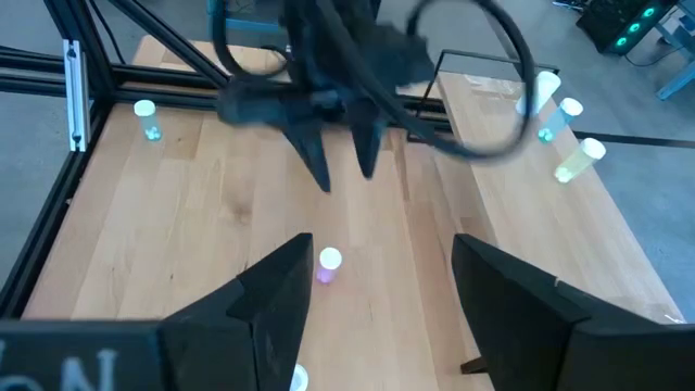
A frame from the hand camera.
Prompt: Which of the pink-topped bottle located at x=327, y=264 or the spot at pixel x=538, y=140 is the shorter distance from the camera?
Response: the pink-topped bottle located at x=327, y=264

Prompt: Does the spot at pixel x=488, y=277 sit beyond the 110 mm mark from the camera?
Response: no

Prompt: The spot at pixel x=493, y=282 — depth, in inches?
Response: 3.1 in

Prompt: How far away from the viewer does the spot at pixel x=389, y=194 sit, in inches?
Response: 22.7 in

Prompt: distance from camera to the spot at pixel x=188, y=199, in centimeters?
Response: 50.1 cm

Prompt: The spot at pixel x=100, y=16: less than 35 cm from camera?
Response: no

